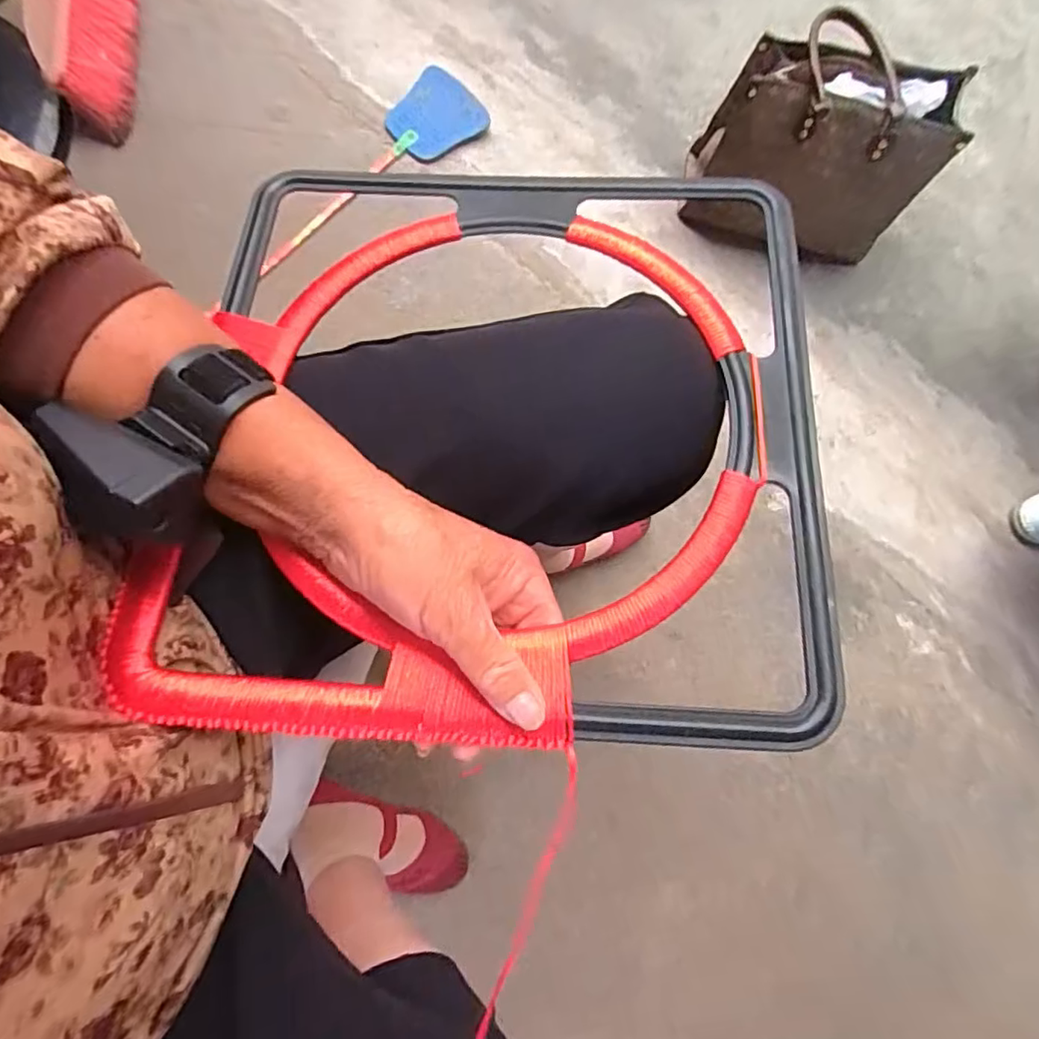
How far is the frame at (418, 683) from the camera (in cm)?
30.9
